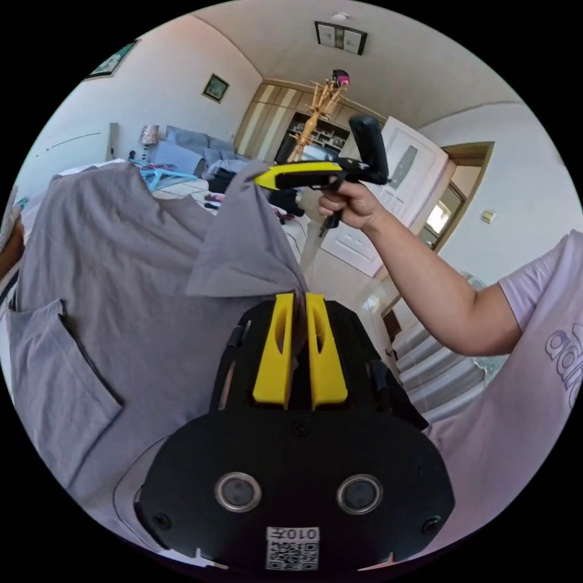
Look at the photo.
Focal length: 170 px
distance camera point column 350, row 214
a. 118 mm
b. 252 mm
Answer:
b.
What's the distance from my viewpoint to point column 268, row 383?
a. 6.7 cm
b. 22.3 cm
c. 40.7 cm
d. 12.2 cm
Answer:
a.
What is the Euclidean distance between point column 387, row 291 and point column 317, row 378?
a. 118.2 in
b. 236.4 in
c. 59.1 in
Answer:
a.
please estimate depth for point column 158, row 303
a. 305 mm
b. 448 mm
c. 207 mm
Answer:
c.
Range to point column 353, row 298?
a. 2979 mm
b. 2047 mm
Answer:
b.
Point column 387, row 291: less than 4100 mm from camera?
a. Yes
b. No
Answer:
a.
